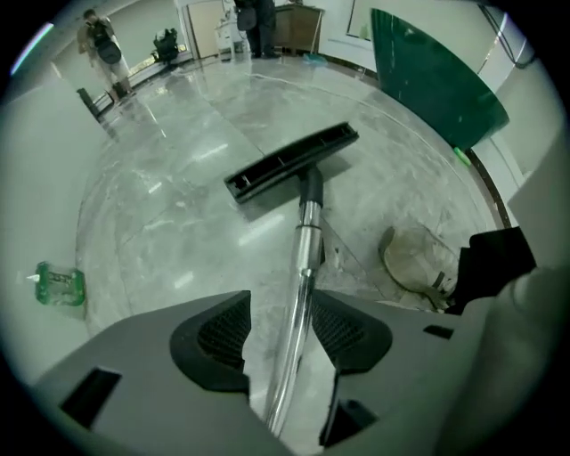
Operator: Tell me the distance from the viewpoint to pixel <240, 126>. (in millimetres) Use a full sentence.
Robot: The estimated depth of pixel <240, 126> from the camera is 317 millimetres.
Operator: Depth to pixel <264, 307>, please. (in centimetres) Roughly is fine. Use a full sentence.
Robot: The depth of pixel <264, 307> is 18 centimetres.
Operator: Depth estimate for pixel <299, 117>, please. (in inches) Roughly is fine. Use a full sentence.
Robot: The camera sees pixel <299, 117> at a depth of 14 inches.
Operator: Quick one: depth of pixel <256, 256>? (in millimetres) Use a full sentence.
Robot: From where the picture was taken, pixel <256, 256> is about 205 millimetres away.
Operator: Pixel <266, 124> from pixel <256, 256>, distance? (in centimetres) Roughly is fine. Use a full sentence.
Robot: Going straight from pixel <266, 124> to pixel <256, 256> covers 35 centimetres.
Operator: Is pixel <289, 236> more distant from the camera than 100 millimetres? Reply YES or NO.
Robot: YES
